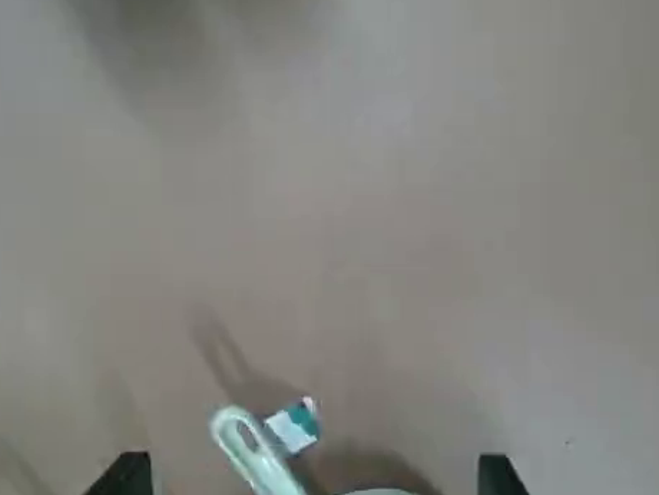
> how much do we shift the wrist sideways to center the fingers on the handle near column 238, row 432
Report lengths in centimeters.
8.4 centimeters left.
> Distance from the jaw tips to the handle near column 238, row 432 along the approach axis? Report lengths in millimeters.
275 millimeters.
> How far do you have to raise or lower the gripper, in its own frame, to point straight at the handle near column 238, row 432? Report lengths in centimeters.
10.5 centimeters down.
